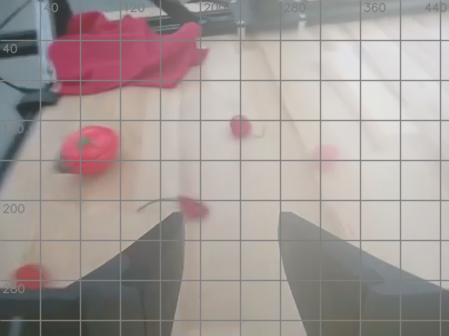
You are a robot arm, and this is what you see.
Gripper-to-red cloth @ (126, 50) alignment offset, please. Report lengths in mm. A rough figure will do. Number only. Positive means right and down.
(-132, -63)
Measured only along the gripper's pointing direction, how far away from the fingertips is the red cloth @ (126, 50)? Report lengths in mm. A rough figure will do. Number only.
390
